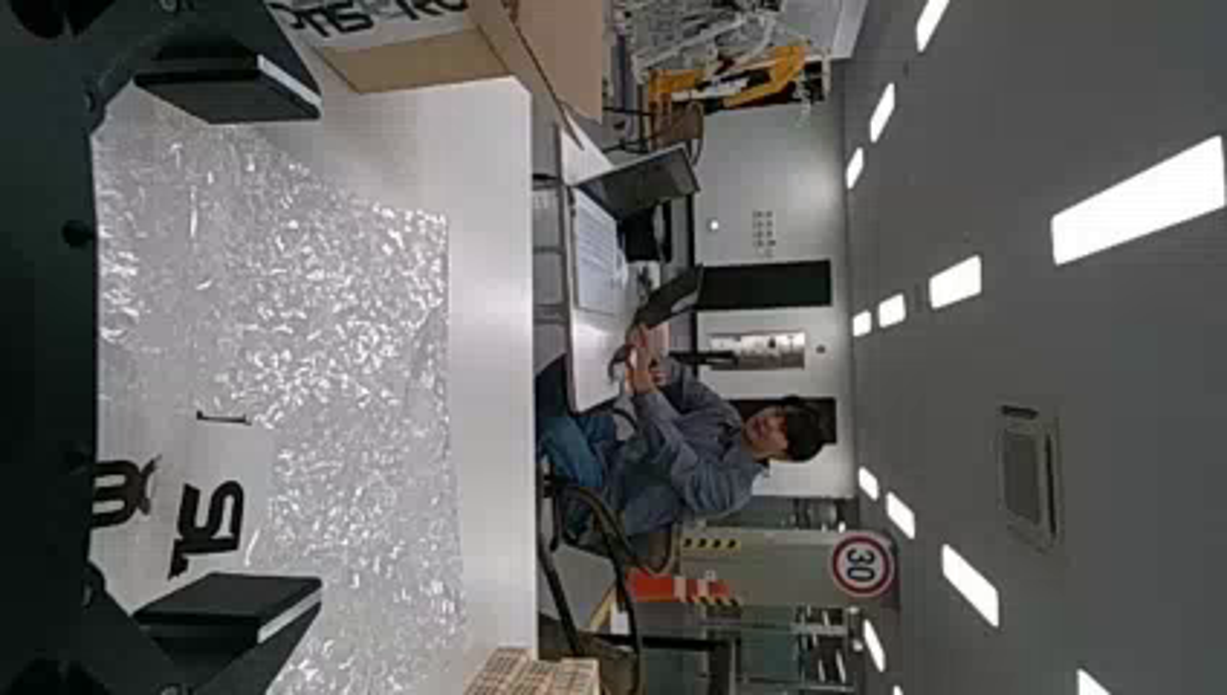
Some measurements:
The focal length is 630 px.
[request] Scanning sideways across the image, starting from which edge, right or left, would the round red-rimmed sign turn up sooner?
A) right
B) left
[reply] A) right
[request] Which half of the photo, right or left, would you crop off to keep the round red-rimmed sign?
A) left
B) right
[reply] A) left
